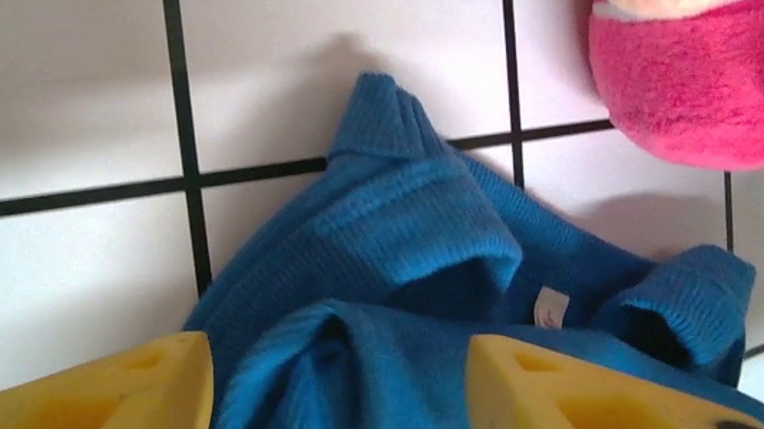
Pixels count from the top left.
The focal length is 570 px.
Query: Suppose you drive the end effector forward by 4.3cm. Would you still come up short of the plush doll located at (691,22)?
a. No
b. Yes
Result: b
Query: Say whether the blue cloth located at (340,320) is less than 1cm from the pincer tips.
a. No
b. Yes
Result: a
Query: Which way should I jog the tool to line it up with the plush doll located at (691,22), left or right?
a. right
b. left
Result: a
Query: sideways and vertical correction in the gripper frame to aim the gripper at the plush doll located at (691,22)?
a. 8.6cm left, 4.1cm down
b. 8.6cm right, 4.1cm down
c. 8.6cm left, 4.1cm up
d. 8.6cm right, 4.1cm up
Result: d
